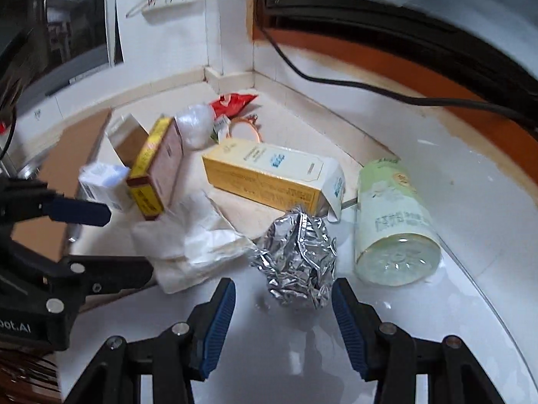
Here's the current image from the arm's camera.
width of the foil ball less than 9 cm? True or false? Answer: True
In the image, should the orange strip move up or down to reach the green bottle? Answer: down
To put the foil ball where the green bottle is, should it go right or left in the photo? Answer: right
